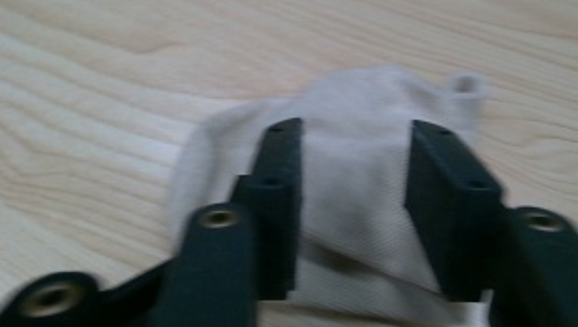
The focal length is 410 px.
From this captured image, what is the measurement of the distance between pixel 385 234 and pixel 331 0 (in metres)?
0.12

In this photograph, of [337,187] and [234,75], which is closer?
[337,187]

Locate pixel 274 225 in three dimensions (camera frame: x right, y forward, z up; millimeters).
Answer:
(-2, 73, -11)

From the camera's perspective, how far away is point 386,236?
11.2cm

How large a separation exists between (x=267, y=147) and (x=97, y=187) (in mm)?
80

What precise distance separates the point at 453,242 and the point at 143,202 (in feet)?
0.33

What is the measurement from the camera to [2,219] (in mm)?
134

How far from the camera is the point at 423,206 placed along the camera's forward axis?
8.5cm

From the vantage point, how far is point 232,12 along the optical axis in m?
0.18

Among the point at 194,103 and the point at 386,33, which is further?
the point at 386,33

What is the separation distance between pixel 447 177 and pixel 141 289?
0.05 metres

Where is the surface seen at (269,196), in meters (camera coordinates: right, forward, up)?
(-0.003, 0.071, -0.006)

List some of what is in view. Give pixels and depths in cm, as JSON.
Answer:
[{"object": "crumpled beige sock", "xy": [366, 170], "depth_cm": 10.5}]

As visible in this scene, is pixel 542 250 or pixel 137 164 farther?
pixel 137 164

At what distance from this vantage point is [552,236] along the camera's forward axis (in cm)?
6.2

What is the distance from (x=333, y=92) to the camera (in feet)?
0.42

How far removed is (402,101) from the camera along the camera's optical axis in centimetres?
12.3

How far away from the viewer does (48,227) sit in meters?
0.13
